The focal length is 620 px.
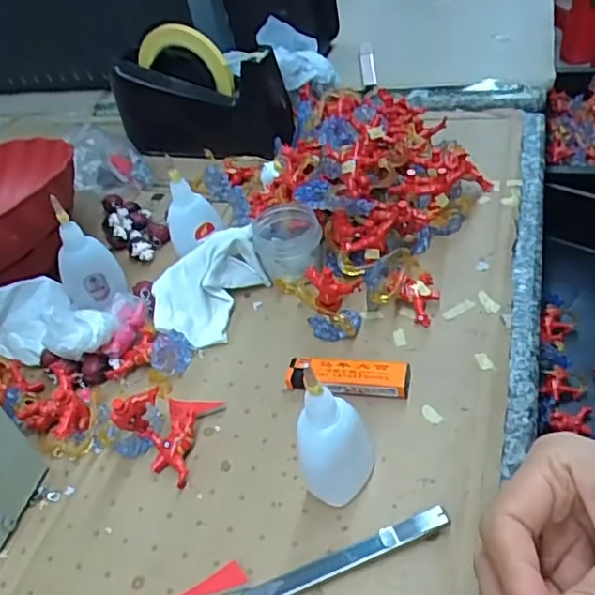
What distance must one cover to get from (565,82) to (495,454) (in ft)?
2.749

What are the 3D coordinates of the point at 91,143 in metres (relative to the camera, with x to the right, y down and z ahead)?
(-0.221, -0.166, 0.665)

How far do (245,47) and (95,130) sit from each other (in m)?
0.222

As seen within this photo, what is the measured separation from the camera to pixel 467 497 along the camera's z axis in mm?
343

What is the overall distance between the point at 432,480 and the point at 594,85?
872mm

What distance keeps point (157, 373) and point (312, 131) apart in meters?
0.289

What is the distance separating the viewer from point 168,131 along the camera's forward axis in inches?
28.64

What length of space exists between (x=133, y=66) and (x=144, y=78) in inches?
0.78

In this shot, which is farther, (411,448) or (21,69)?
(21,69)

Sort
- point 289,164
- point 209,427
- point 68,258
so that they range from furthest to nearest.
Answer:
point 289,164
point 68,258
point 209,427

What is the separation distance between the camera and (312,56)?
2.290 ft

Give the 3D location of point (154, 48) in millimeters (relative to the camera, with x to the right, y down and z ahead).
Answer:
(-153, -266, 663)

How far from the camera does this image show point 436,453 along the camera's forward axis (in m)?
0.366

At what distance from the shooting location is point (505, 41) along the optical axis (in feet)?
2.583

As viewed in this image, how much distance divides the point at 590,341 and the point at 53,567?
0.656 meters

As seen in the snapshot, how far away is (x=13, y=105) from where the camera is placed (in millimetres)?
916

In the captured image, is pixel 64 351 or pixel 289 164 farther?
pixel 289 164

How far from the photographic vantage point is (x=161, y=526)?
0.367 metres

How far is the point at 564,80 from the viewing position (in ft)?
3.309

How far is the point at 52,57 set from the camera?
90.0 centimetres

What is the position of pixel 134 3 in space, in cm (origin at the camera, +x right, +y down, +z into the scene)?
(-20.8, -37.6, 79.3)

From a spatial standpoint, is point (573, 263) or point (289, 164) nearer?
point (289, 164)

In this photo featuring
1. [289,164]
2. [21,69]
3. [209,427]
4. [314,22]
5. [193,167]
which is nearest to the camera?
[209,427]
